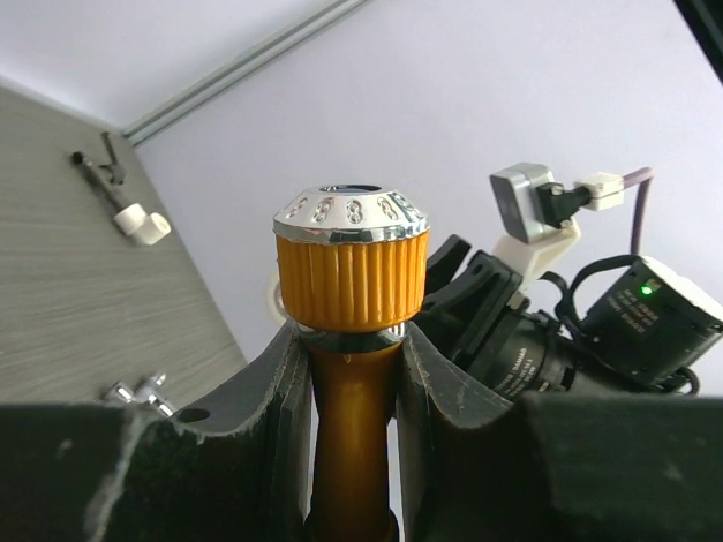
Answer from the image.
Behind the surface at (373,231), at a greater camera distance, sits the surface at (125,369), by 15.4 inches.
The camera is separated from the surface at (548,243) by 9.9 inches.
From the lens, the surface at (253,106) is about 31.9 inches away.
Looking at the surface at (59,152) and the surface at (141,53), what sits nearer the lens is the surface at (59,152).
The photo places the surface at (347,171) at a depth of 31.2 inches.
